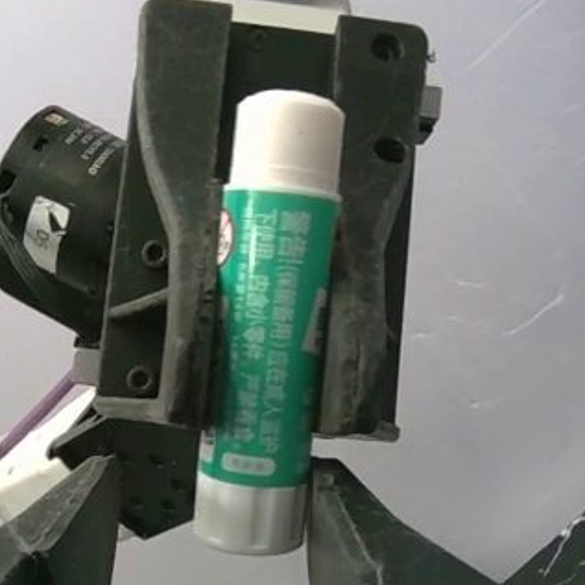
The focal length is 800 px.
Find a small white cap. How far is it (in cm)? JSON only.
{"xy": [290, 126], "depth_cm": 13.0}
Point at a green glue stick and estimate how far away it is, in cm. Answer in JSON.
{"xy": [285, 181], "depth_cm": 12.8}
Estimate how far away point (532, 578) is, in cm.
70.0
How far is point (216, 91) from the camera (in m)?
0.18
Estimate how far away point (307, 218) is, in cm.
12.8
